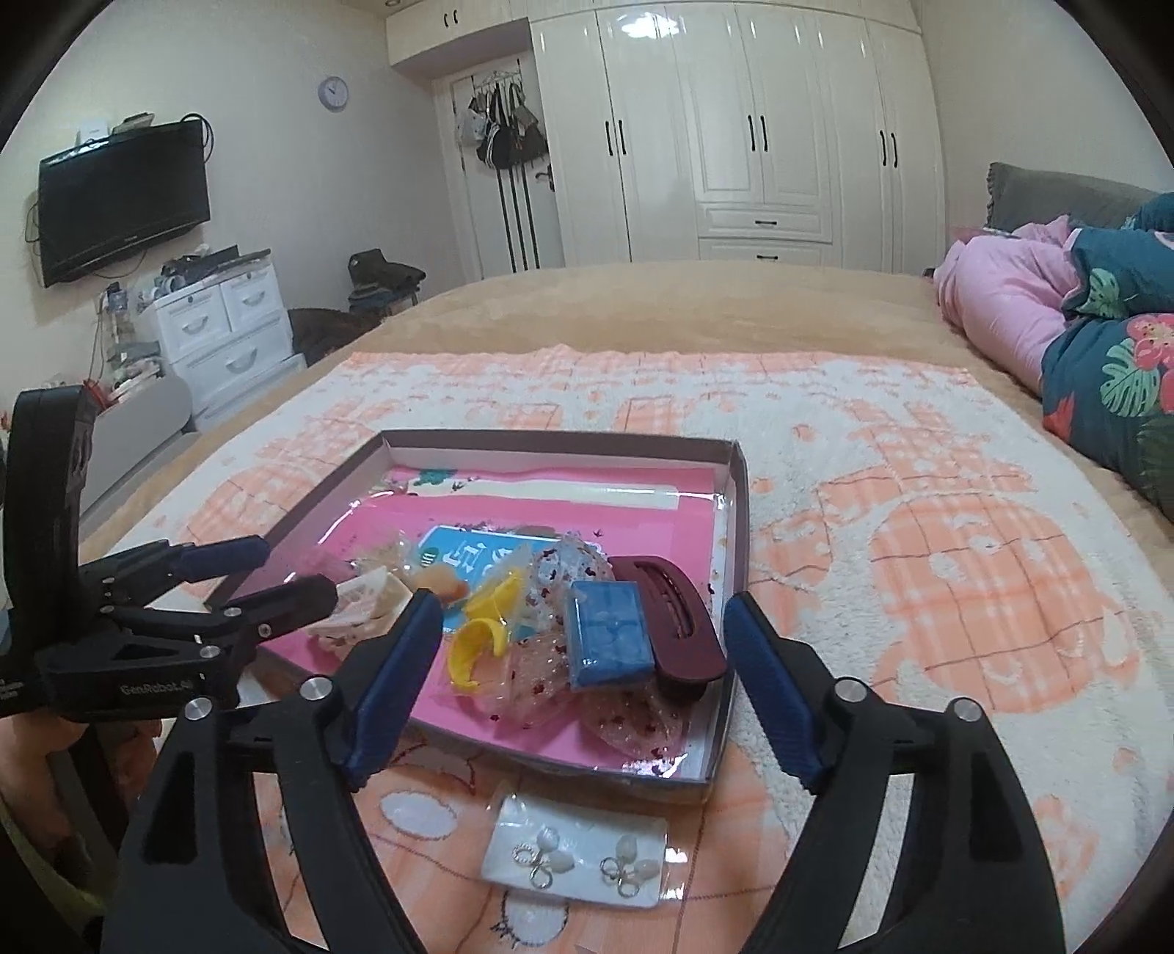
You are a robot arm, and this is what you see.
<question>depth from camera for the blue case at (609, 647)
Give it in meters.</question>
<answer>Roughly 0.161 m from the viewpoint.</answer>
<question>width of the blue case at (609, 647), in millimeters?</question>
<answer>My estimate is 31 mm.</answer>
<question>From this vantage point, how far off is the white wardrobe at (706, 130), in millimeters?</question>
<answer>About 1820 mm.</answer>
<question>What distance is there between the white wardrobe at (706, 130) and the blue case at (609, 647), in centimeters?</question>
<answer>Best guess: 265.2 cm.</answer>
